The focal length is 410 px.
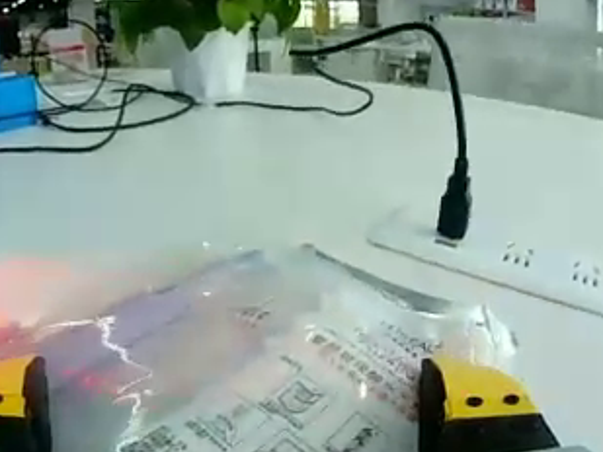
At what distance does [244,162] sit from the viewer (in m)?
0.353

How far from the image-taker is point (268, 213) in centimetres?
26.3

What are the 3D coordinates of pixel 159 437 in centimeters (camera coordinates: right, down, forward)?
(-3.4, 5.6, 9.3)

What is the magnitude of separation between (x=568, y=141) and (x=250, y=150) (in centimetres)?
38.7

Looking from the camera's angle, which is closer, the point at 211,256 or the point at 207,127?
the point at 211,256

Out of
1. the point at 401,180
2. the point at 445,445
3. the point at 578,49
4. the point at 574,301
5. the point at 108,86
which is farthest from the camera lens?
the point at 108,86

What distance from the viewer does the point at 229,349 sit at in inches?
5.24

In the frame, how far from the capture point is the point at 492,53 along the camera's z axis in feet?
2.421

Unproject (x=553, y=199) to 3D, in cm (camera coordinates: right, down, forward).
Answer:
(19.5, -1.3, 27.8)

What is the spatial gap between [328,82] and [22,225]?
678 millimetres

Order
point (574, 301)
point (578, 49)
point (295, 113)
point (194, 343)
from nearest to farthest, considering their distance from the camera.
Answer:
point (194, 343) → point (574, 301) → point (295, 113) → point (578, 49)

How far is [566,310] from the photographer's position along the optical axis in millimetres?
166

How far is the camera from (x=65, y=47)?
0.985 metres

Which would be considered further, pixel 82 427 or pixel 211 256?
pixel 211 256

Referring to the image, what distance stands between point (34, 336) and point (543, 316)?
21.9 centimetres

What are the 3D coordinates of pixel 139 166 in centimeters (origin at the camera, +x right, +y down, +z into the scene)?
(-14.3, -5.1, 34.3)

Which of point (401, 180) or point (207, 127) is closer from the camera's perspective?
point (401, 180)

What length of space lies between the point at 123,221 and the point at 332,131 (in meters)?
0.268

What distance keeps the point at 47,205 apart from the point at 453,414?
0.291 metres

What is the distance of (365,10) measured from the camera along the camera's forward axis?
189.43 inches

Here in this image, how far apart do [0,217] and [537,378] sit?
0.331m

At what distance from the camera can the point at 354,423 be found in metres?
0.101

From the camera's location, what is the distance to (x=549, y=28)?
650 millimetres
